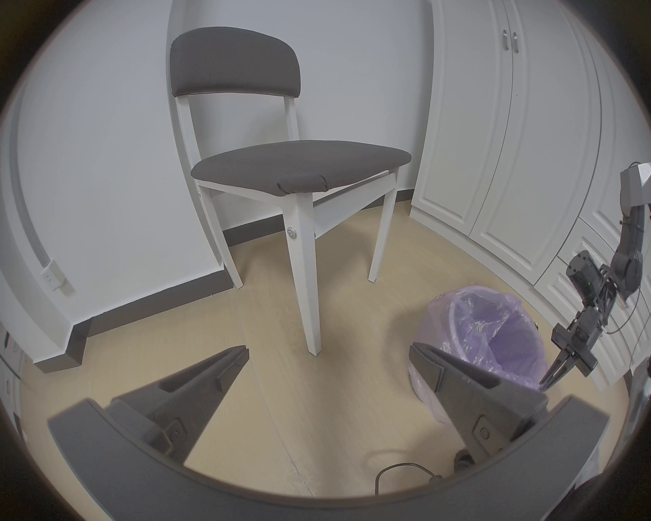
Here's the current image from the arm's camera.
> Is the camera more than 50 centimeters away from the spot at (397, 216)?
yes
> How far into the scene is the spot at (430, 214), counting from the camera? [cm]
89.2
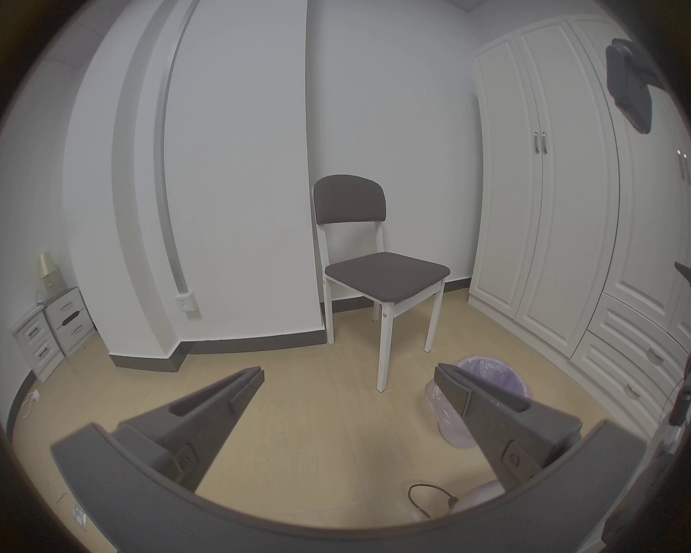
> Is the camera more than 170 centimeters away from the spot at (283, 324)?
no
> How far into the scene is the spot at (456, 337), counting from the camera? [cm]
91.5
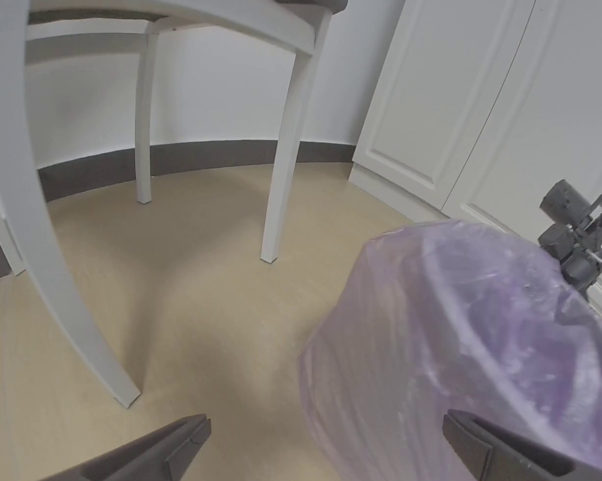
> Is the camera more than 50 centimeters away from the spot at (130, 318)?
no
> How far into the scene is the spot at (198, 434), counting from the camera? [cm]
7.3
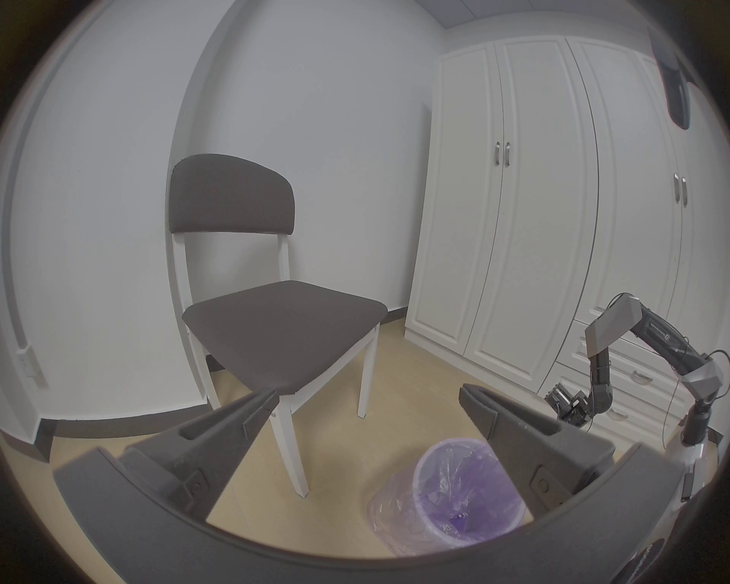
> Is the camera more than 30 centimeters away from the spot at (404, 460)?
yes
> How far into the scene is the spot at (281, 438), counting from the camera? [cm]
25.7
